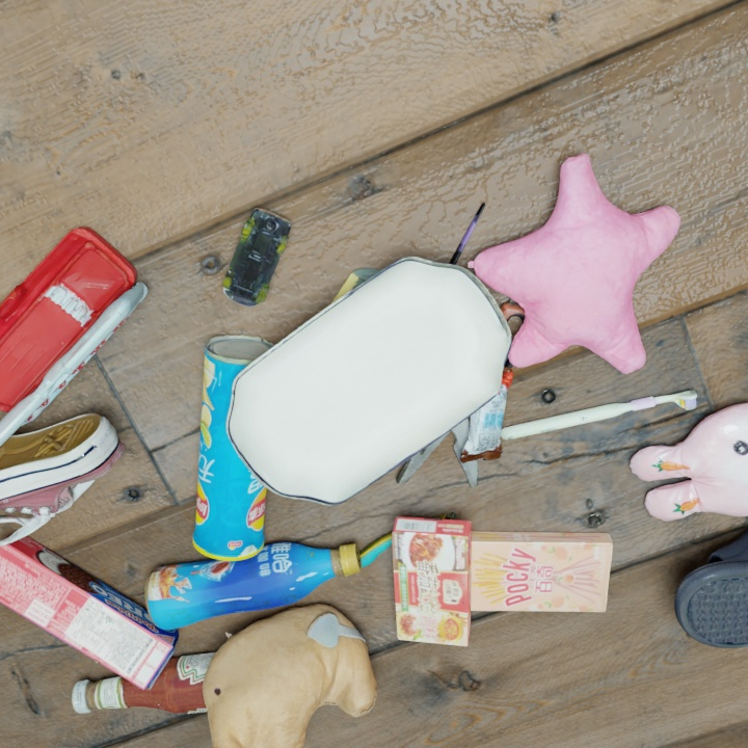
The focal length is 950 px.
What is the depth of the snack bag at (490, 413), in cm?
90.9
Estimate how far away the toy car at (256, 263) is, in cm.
86.7
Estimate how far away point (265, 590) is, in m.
0.94
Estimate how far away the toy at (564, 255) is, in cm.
84.5
